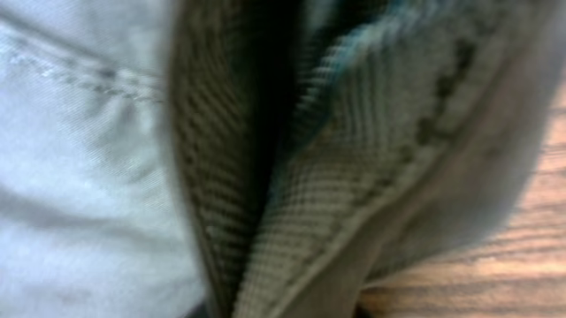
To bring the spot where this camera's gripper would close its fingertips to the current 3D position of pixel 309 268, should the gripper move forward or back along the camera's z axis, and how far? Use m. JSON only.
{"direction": "back", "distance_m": 0.030}

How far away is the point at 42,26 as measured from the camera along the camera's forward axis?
0.116 metres

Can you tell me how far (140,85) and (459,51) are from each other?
11.2 centimetres

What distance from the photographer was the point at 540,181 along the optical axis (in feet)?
0.294

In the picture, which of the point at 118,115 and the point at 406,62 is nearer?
the point at 406,62

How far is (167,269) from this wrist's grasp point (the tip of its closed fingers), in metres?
0.049

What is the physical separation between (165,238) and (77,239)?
0.130ft

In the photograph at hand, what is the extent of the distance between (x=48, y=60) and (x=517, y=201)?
0.597 ft

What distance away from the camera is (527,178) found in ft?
0.297

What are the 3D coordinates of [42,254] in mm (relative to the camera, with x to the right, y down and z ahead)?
(-102, 41, 121)

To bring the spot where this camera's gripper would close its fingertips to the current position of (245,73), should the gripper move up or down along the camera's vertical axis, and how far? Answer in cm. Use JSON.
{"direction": "up", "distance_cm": 6.2}

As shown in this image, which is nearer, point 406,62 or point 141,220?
point 406,62

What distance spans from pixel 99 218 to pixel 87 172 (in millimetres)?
19

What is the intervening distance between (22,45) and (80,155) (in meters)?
0.052

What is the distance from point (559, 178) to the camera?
0.088m

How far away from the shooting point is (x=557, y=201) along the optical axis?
0.290ft

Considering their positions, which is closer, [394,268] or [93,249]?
[394,268]

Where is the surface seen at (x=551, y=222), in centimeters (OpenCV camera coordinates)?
(8.5, 2.0, 8.9)

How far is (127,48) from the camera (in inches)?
4.42

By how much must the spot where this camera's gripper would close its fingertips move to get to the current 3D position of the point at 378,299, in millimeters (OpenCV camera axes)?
(34, 14, 4)

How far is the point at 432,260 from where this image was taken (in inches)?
3.77

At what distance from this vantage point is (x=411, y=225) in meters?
0.090

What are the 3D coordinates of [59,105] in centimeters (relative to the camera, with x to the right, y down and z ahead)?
(-9.1, -2.1, 11.6)

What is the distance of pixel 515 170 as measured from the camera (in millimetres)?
91

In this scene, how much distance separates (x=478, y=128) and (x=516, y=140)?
15 mm
